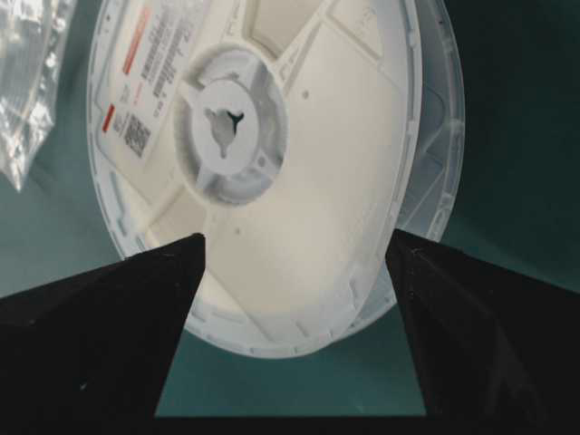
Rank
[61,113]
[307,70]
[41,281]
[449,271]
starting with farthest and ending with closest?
[41,281] > [61,113] > [307,70] > [449,271]

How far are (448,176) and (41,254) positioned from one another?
0.247m

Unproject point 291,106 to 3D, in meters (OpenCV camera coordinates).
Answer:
(0.002, -0.043, 0.212)

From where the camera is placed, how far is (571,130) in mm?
165

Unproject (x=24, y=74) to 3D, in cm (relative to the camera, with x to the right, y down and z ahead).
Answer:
(-13.6, -7.9, 30.6)

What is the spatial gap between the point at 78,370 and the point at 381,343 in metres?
0.136

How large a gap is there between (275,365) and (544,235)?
0.400ft

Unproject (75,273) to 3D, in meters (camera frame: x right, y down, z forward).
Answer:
(-0.114, 0.025, 0.319)

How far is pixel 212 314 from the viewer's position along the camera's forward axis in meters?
0.253

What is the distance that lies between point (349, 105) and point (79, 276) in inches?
4.49

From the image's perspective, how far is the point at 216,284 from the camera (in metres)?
0.251

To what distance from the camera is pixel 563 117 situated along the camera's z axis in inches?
6.52

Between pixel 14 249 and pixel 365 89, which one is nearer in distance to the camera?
pixel 365 89

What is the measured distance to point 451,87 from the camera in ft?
0.564

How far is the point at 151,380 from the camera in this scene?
12.8 cm

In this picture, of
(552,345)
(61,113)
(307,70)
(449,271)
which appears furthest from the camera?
(61,113)

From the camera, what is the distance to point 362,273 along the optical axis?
0.201m

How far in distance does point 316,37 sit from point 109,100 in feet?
0.370

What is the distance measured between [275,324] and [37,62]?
7.33 inches

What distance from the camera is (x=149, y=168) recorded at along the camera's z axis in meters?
0.259

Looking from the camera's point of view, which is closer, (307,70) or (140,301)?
(140,301)

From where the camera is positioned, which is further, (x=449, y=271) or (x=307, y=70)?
(x=307, y=70)

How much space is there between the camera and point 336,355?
22.7 cm
